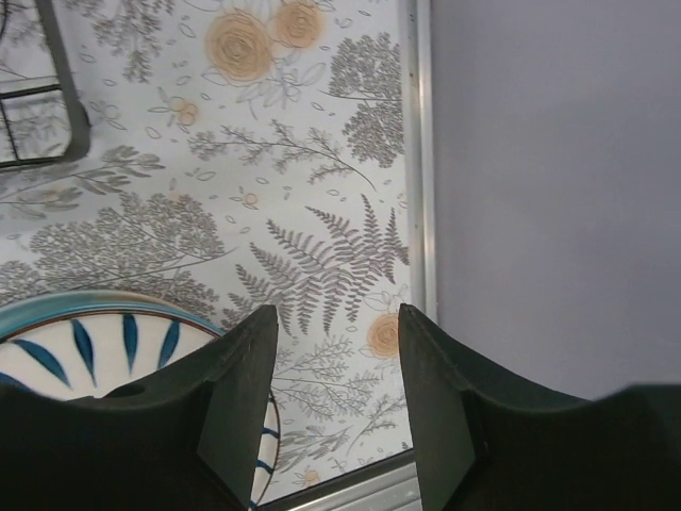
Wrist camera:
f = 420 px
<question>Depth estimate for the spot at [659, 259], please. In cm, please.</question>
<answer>roughly 20.4 centimetres</answer>
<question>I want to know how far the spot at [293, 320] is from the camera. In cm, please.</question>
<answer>roughly 31.5 centimetres</answer>
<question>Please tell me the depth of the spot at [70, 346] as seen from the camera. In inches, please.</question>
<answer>roughly 9.3 inches</answer>
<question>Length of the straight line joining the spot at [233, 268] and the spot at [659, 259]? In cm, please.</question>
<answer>roughly 24.6 centimetres</answer>
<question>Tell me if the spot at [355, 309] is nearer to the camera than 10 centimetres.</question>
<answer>no</answer>
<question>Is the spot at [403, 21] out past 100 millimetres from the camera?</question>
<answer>yes</answer>
